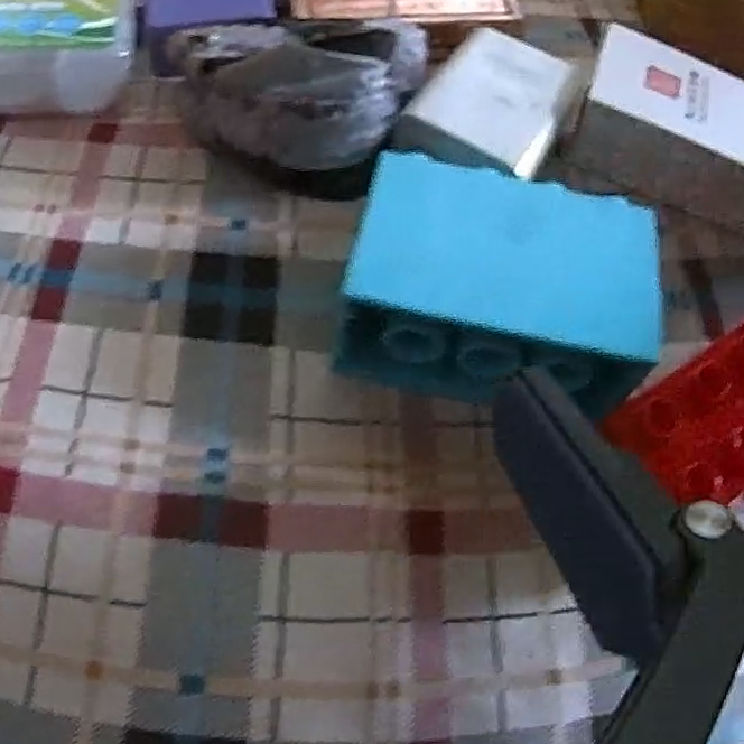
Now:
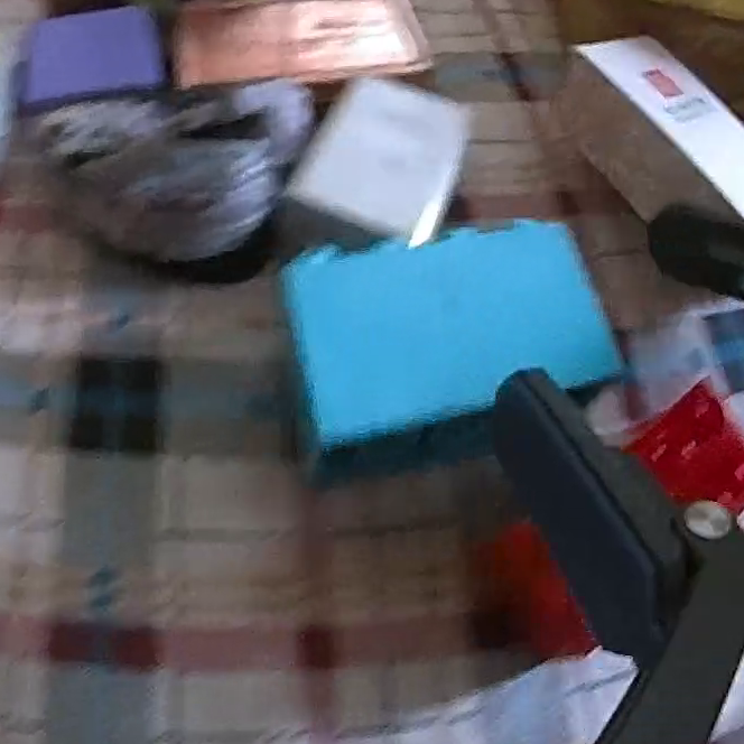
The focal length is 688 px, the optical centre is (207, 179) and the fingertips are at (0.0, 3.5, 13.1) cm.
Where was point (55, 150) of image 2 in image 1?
[191, 57]
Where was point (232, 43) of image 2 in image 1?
out of view
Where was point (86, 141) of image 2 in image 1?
[221, 51]
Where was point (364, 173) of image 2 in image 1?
[475, 105]
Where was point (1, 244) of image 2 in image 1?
[120, 155]
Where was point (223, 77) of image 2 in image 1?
[336, 15]
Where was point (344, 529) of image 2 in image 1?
[453, 420]
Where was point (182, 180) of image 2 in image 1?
[310, 89]
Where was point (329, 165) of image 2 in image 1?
[444, 95]
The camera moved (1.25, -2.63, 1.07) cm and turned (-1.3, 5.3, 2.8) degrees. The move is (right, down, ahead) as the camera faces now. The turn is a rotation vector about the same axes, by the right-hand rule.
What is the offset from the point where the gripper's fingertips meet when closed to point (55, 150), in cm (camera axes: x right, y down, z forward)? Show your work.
Match in image 1: (191, 57)
Lens distortion: small
Corrected for the turn = (191, 57) rotated by (1.3, -5.3, -2.8) degrees = (120, 42)
Parallax in y = 42 − 150 = -108 px
Pixels from centre = 42 − 179 = -137 px
Depth = (focal length × move down − pixels from centre × move ahead) ÷ parallax = (688 × (-2.63) − (-137) × 1.07) ÷ (-108) = (-1809.44 − (-146.59)) ÷ (-108) = -1662.85 ÷ (-108) = 15.4 cm
Right of the camera = (x − centre x) × depth ÷ focal length = (55 − 207) × 15.4 ÷ 688 = -3.4 cm
Down from the camera = (y − centre y) × depth ÷ focal length = (150 − 179) × 15.4 ÷ 688 = -0.6 cm
Offset = (right, down, depth) − fingertips = (-3.4, -0.6, 15.4) − (0.0, 3.5, 13.1) = (-3.4, -4.1, 2.3) cm
Is that point where the fingertips would close? no
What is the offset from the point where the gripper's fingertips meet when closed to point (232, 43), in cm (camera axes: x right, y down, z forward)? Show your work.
Match in image 1: out of view, so can't triangulate
Estimated depth ≈ 20.2 cm
Right of the camera = (x − centre x) × depth ÷ focal length = (232 − 207) × 20.2 ÷ 688 = 0.7 cm
Down from the camera = (y − centre y) × depth ÷ focal length = (43 − 179) × 20.2 ÷ 688 = -4.0 cm
Offset = (right, down, depth) − fingertips = (0.7, -4.0, 20.2) − (0.0, 3.5, 13.1) = (0.7, -7.5, 7.1) cm
Is that point where the fingertips would close? no
